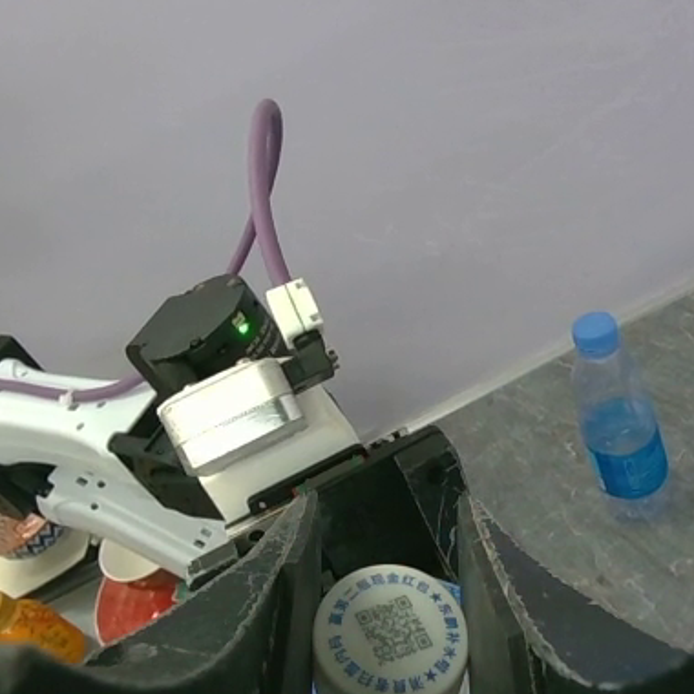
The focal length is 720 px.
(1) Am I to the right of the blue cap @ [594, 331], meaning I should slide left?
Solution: No.
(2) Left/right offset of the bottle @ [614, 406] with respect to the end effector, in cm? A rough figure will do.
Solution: Right by 17 centimeters.
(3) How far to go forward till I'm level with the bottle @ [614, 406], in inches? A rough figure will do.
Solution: 11 inches.
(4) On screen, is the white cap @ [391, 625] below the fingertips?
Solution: Yes.
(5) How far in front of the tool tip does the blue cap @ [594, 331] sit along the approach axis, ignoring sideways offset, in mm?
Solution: 300 millimeters.
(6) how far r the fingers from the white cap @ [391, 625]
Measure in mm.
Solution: 35 millimeters.
